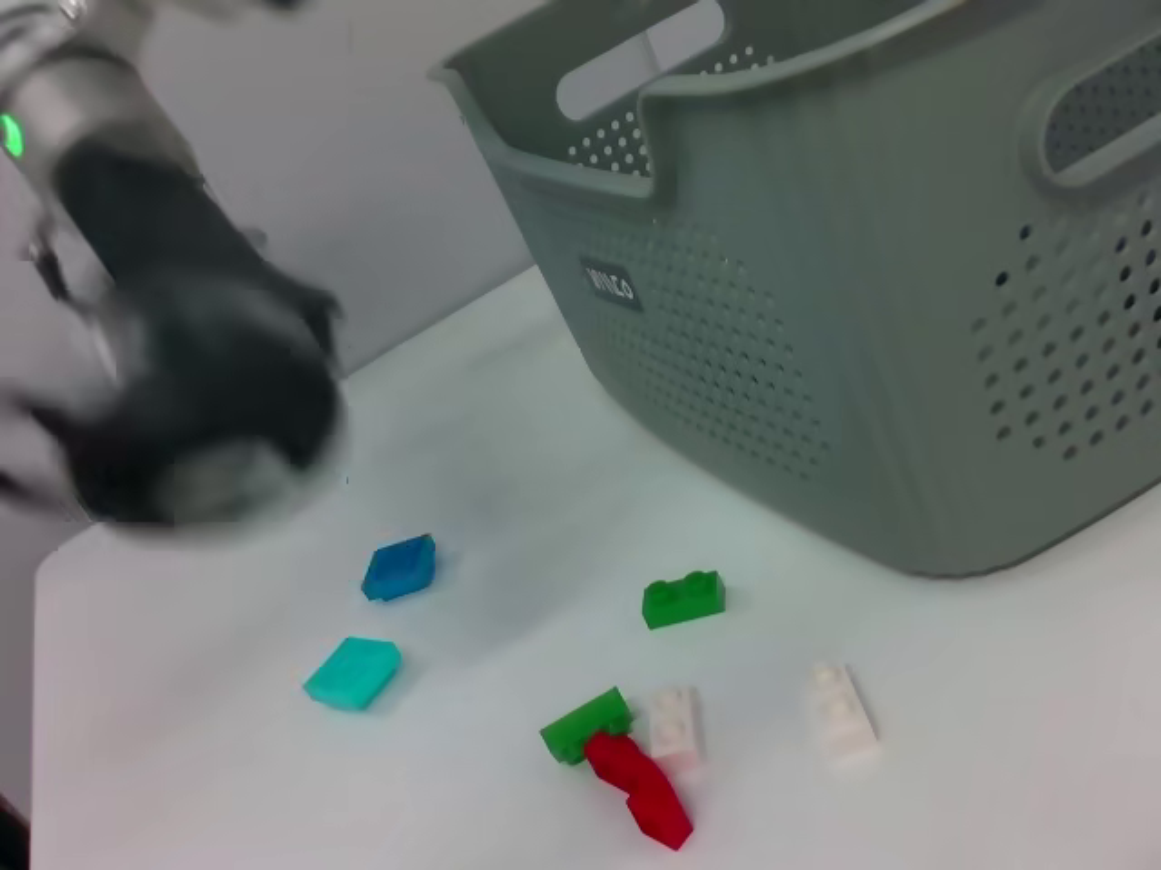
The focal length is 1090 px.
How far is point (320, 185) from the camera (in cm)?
80.8
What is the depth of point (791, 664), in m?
0.39
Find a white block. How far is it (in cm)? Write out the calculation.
Position in the image: (675, 742)
Edges: (669, 690), (677, 773)
Size in pixels = sqrt((677 - 669)^2 + (773 - 690)^2) = 83 px
Real size: about 3.0 cm
Distance = focal length * real size / size in pixels = 1090 * 3.0 / 83 = 39.4 cm
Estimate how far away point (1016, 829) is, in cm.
30.3
